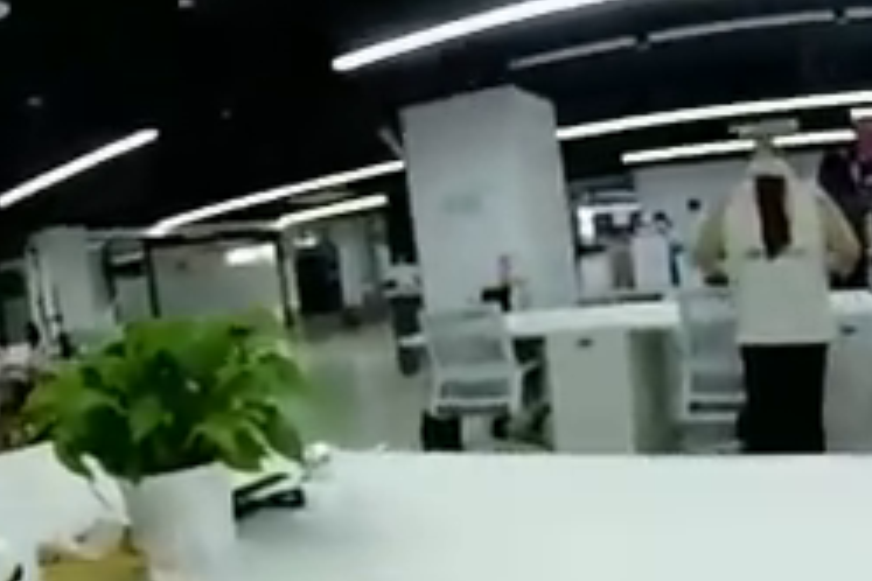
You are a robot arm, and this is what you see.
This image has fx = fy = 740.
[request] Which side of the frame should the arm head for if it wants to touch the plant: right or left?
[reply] left
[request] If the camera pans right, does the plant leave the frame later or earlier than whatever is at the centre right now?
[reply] earlier
